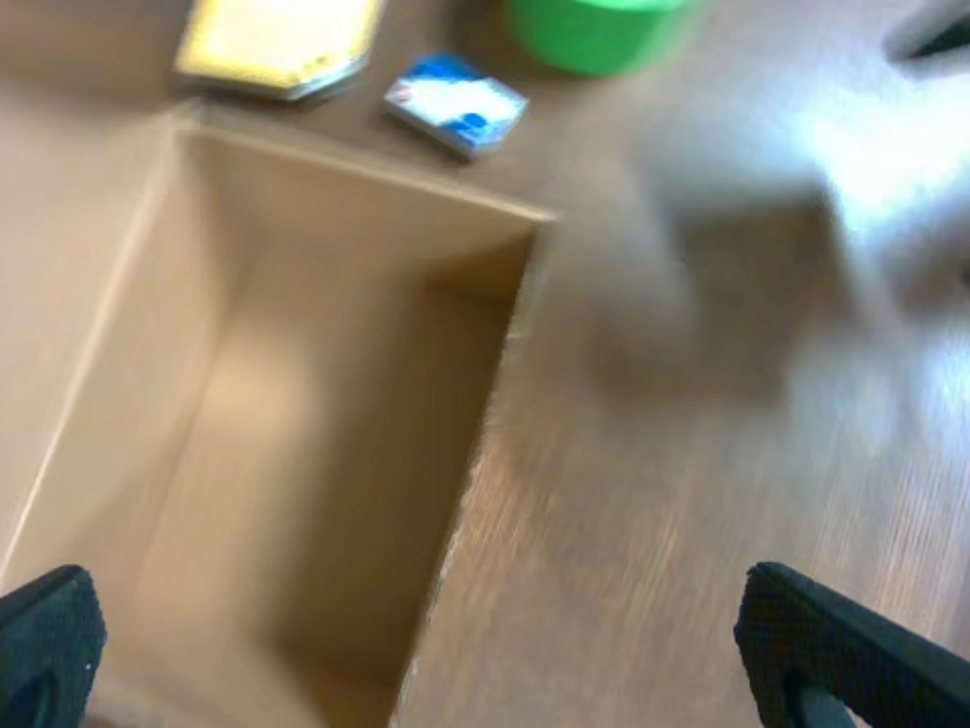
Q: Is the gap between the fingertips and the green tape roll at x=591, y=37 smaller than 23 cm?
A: no
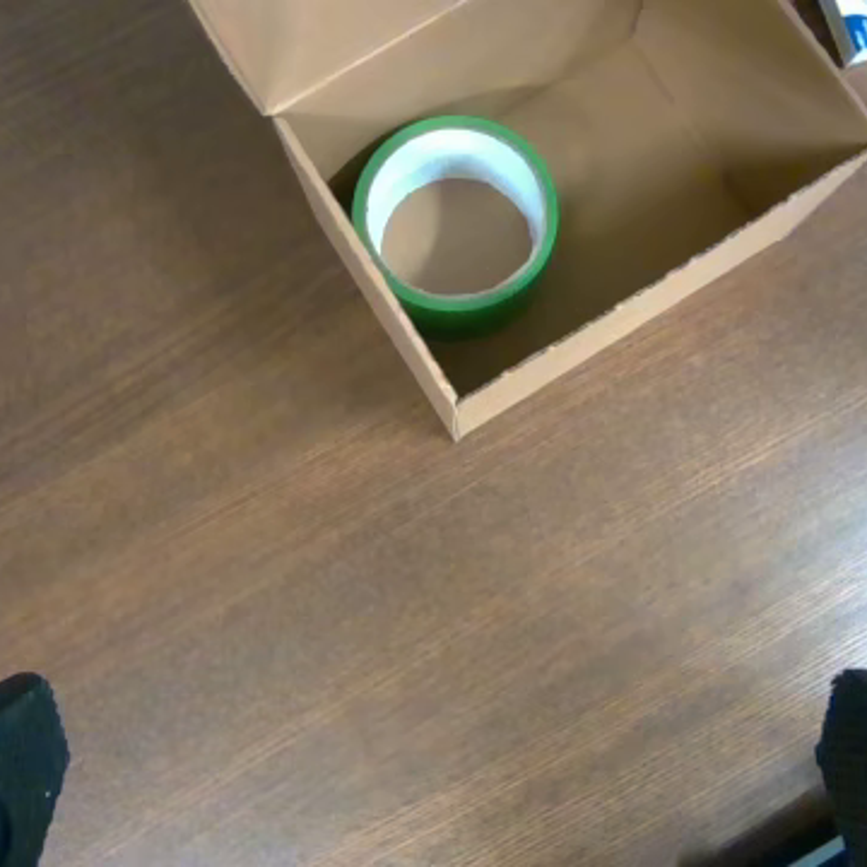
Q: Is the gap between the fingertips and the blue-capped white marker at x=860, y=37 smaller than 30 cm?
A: no
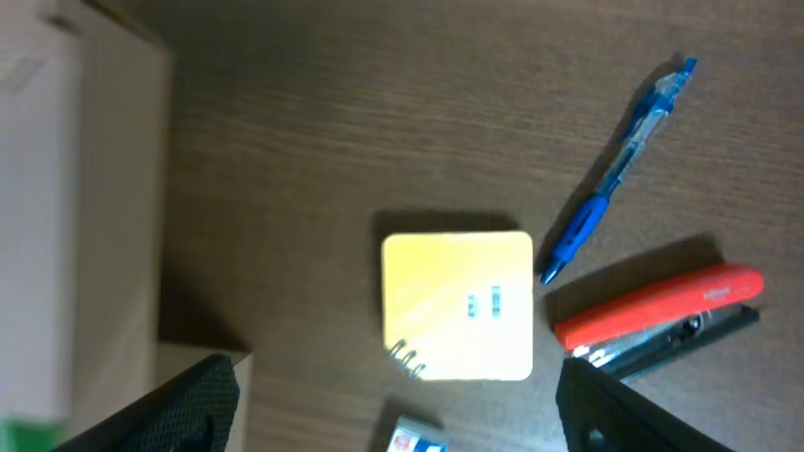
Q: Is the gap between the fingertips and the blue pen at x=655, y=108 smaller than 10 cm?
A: no
